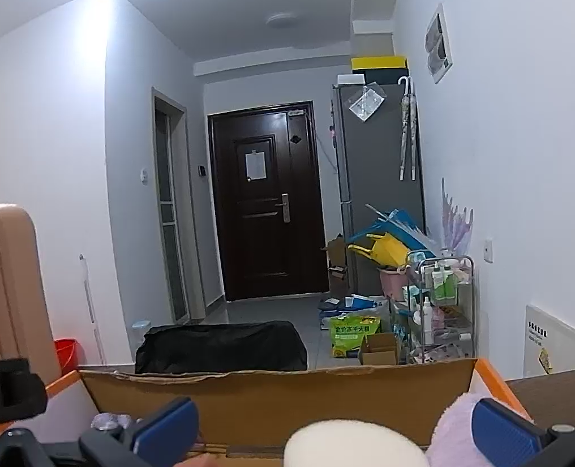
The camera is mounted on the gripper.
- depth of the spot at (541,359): 1.036 meters
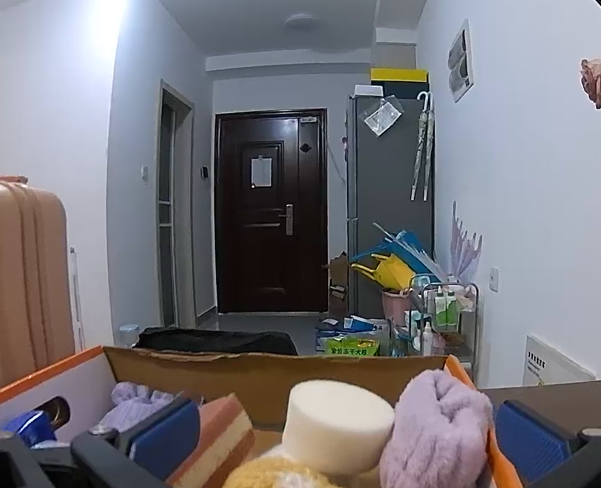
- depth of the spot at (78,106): 2.590 meters
